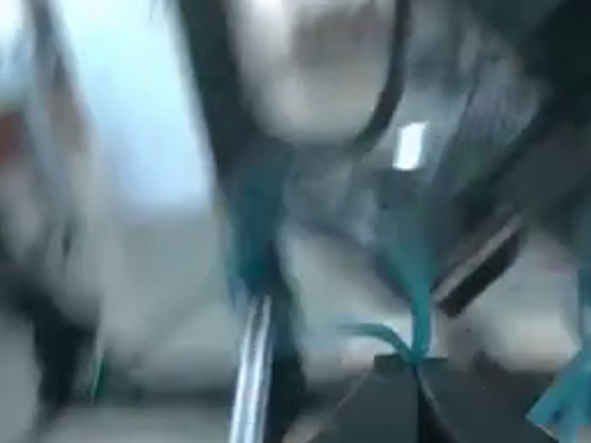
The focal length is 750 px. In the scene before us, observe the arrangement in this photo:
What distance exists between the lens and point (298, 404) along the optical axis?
2.098 feet

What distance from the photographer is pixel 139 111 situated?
4.00m

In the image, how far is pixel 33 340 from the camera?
70.9 centimetres

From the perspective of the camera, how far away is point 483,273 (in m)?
0.20

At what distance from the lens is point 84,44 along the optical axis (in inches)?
151.03

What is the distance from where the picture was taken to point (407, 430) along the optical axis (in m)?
0.08

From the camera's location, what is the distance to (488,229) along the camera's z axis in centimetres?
19.1
